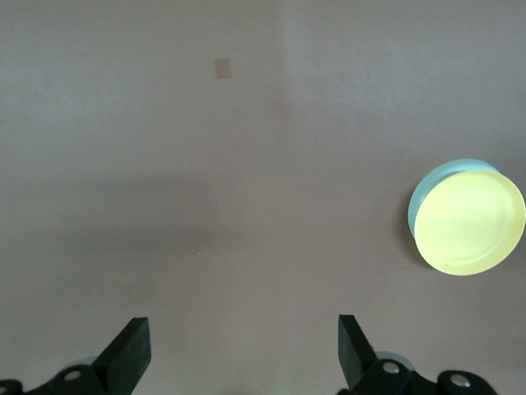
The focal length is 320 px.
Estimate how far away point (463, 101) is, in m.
0.52
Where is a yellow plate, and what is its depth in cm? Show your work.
Location: (470, 220)
Endpoints: (470, 170), (470, 274)
Apparent span = 274 - 170 = 104 px
Actual span ~ 18.3 cm
Distance from the camera = focal length * actual span / apparent span = 320 * 18.3 / 104 = 56.3 cm
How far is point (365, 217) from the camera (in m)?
0.56
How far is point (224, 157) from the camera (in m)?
0.54
